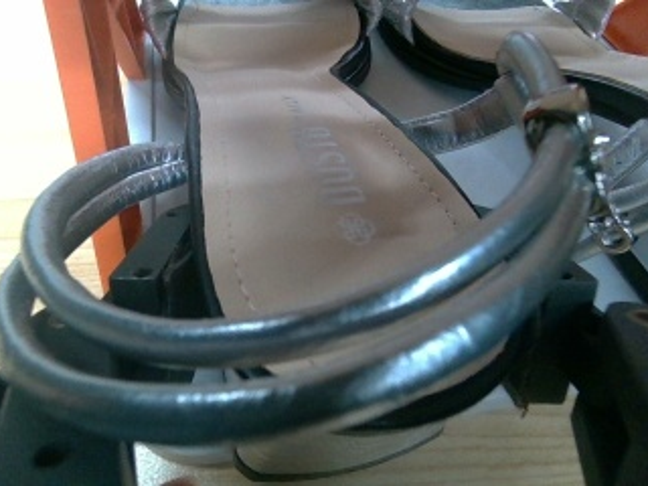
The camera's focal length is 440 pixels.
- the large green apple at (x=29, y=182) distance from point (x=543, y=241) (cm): Not in frame.
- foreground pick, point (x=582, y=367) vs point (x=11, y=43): point (x=582, y=367)
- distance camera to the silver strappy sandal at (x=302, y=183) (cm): 8.5
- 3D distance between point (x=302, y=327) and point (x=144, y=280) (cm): 3.3
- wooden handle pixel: No wooden handle in view.
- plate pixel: Not visible.
